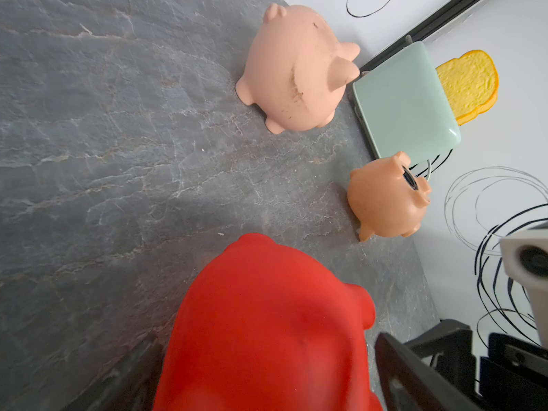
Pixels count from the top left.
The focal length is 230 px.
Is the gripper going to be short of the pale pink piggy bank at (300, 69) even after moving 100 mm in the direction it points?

yes

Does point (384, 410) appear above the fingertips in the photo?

no

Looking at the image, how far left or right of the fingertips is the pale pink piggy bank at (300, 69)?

31 mm right

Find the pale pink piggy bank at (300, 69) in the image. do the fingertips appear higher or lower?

lower

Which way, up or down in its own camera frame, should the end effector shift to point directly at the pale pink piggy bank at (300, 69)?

up

